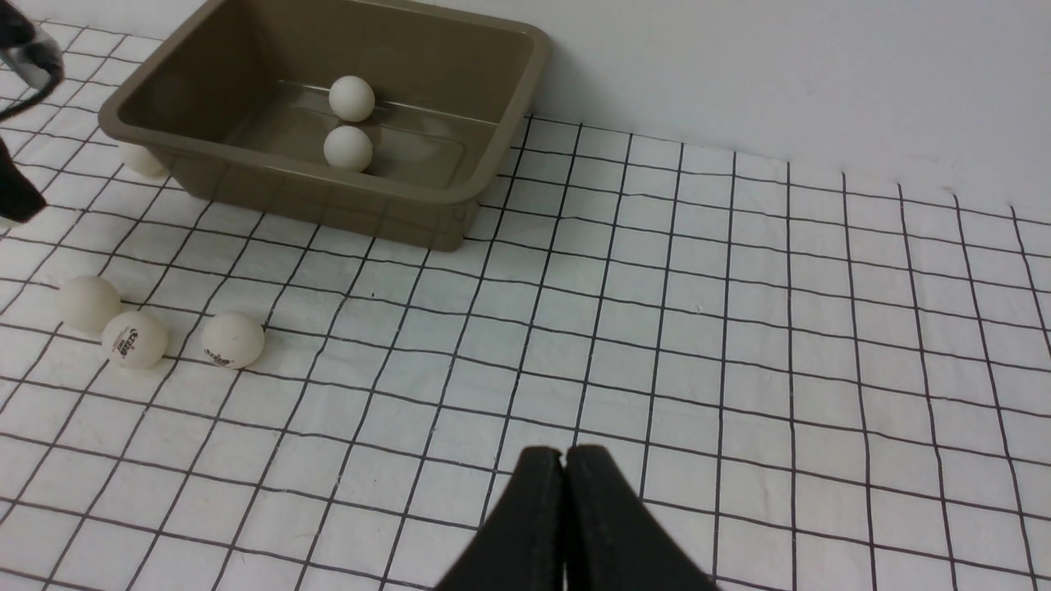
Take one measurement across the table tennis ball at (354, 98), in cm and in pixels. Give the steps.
True size ≈ 4.0 cm
Edge pixels: (329, 98), (374, 98)
Size in pixels = 374 − 329 = 45 px
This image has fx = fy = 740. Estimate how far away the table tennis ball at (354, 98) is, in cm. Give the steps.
Distance from the camera = focal length × true size ÷ size in pixels = 740 × 4.0 ÷ 45 = 65.8 cm
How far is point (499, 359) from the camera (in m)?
0.535
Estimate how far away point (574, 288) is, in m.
0.579
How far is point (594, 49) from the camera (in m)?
0.643
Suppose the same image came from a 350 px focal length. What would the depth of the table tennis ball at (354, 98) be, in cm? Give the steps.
Distance from the camera = focal length × true size ÷ size in pixels = 350 × 4.0 ÷ 45 = 31.1 cm
